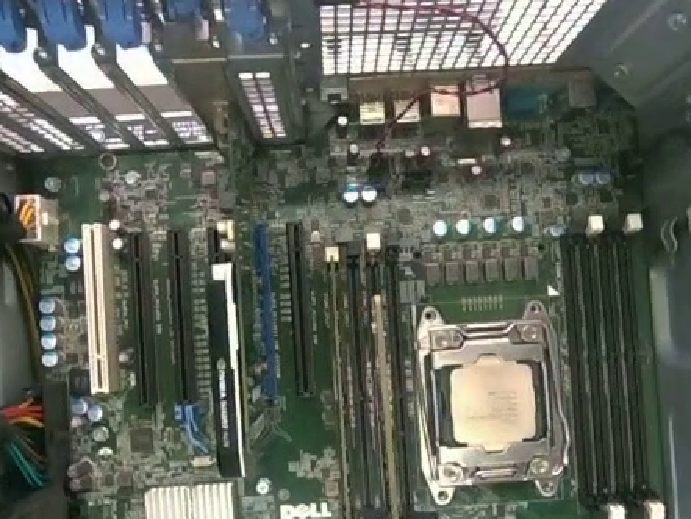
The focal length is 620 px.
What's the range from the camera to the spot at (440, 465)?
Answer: Around 0.312 metres.
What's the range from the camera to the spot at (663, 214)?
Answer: Around 0.316 metres.
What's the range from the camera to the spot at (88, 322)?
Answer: Around 0.307 metres.
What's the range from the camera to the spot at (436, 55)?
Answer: Around 0.284 metres.
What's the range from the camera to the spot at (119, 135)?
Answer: Around 0.304 metres.
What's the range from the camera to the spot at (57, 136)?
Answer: Around 0.299 metres.
